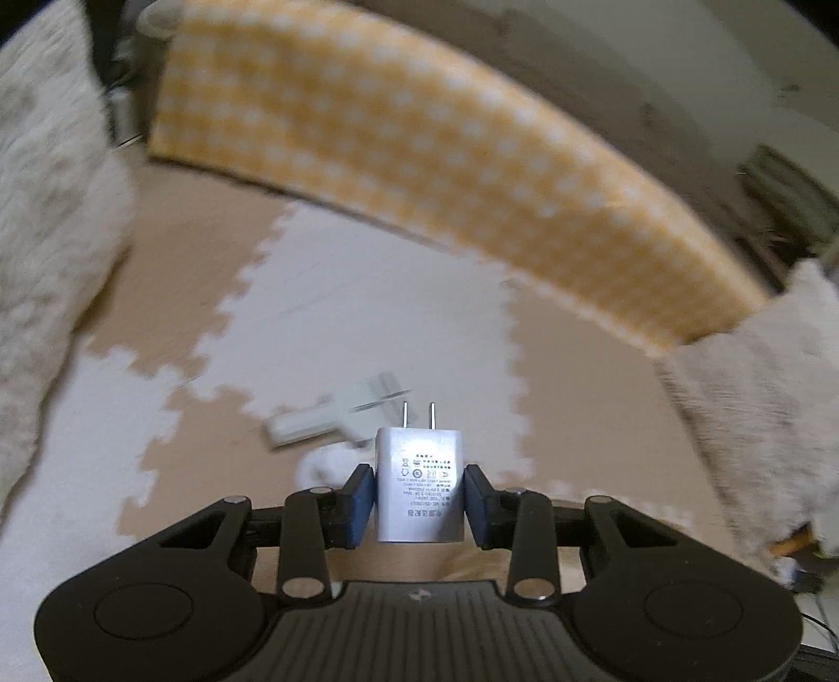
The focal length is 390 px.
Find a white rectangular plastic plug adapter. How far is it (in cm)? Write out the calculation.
Position in the image: (420, 462)
Opposite edges: (420, 428), (420, 542)
Size in the image = 542 - 428 = 114 px
Physical size: about 4.2 cm
Distance = focal length * physical size / size in the image = 390 * 4.2 / 114 = 14.4 cm
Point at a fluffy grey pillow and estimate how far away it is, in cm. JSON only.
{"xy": [755, 392], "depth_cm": 40.6}
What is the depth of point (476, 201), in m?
0.405
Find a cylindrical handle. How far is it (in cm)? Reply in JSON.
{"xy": [301, 425], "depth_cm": 24.3}
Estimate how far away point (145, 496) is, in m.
0.191
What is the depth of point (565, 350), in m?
0.461
